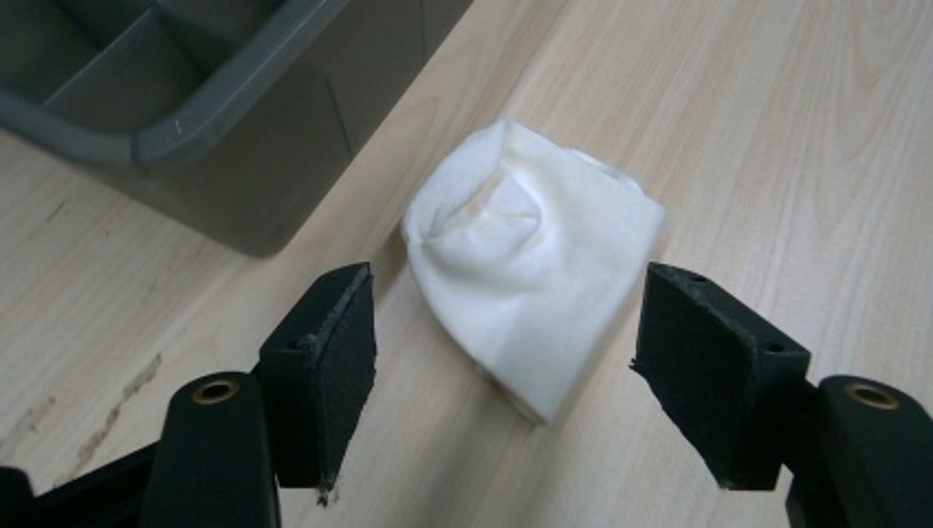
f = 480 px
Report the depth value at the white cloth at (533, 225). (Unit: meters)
Somewhere near 0.161 m.
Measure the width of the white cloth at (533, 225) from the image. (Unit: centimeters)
Around 7.8 cm across.
